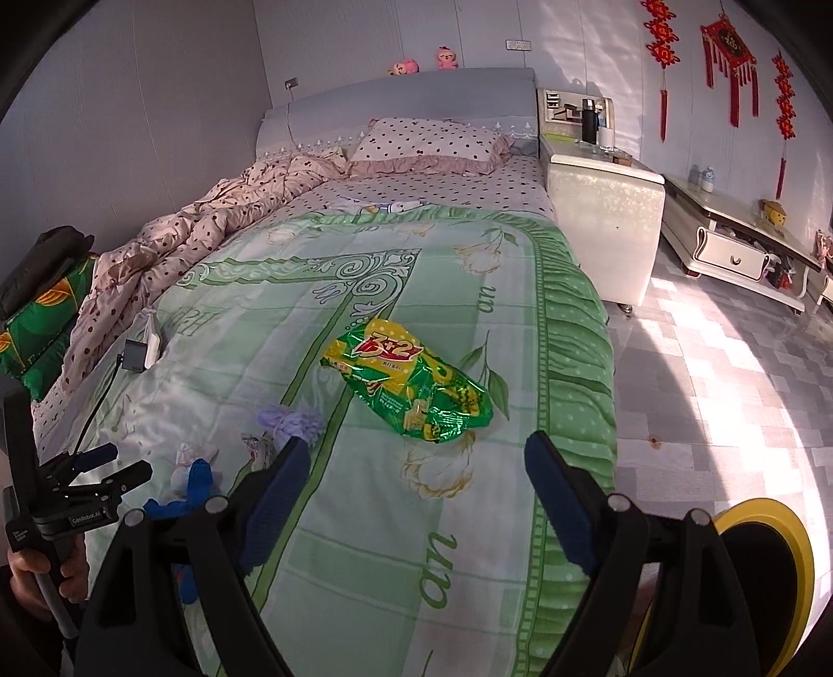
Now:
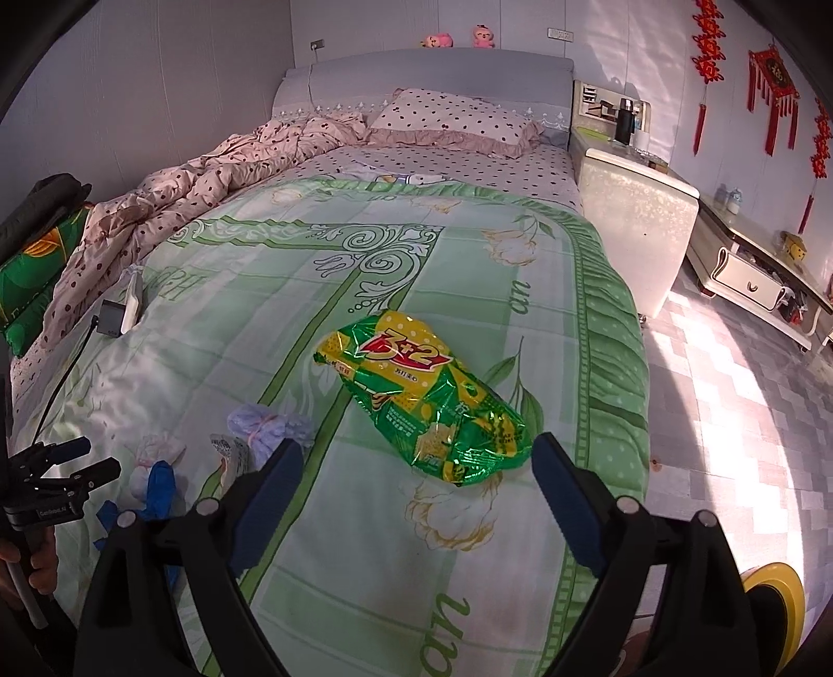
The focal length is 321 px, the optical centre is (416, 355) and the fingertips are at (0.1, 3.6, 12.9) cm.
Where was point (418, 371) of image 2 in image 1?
[400, 361]
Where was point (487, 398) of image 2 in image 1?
[454, 376]
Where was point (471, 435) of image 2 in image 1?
[442, 402]
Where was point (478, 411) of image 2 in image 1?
[447, 386]
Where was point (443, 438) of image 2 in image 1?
[422, 409]
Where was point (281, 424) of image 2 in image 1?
[299, 414]
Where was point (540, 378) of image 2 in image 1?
[503, 360]
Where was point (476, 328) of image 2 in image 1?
[450, 329]
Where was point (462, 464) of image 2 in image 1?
[437, 424]
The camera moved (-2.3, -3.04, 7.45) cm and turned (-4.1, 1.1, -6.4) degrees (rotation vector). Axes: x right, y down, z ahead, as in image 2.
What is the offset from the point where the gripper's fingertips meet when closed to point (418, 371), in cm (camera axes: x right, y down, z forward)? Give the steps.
Match in image 1: (400, 361)
Lens distortion: small
Without the rotation = (400, 361) rotated by (4.1, -1.1, 6.4) degrees = (395, 336)
Disparity in y = 336 − 371 = -35 px
Pixels from centre = 336 − 355 = -19 px
Depth = (focal length × move down − pixels from centre × move ahead) / disparity = (321 × (-3.04) − (-19) × 7.45) / (-35) = (-975.84 − (-141.55)) / (-35) = -834.29 / (-35) = 23.8 cm
Right of the camera = (x − centre x) × depth / focal length = (418 − 416) × 23.8 / 321 = 0.1 cm
Down from the camera = (y − centre y) × depth / focal length = (371 − 355) × 23.8 / 321 = 1.2 cm
Offset = (right, down, depth) − fingertips = (0.1, 1.2, 23.8) − (0.1, 3.6, 12.9) = (0.0, -2.4, 10.9) cm
Is that point where the fingertips would close? no
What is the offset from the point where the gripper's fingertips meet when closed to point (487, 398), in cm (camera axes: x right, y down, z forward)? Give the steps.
Match in image 1: (454, 376)
Lens distortion: small
Without the rotation = (454, 376) rotated by (4.1, -1.1, 6.4) degrees = (446, 357)
Disparity in x = 446 − 487 = -41 px
Pixels from centre = 446 − 416 = 30 px
Depth = (focal length × move right − pixels from centre × move ahead) / disparity = (321 × (-2.3) − 30 × 7.45) / (-41) = (-738.3 − 223.5) / (-41) = -961.8 / (-41) = 23.5 cm
Right of the camera = (x − centre x) × depth / focal length = (487 − 416) × 23.5 / 321 = 5.2 cm
Down from the camera = (y − centre y) × depth / focal length = (398 − 355) × 23.5 / 321 = 3.1 cm
Offset = (right, down, depth) − fingertips = (5.2, 3.1, 23.5) − (0.1, 3.6, 12.9) = (5.1, -0.5, 10.6) cm
Is that point where the fingertips would close? no
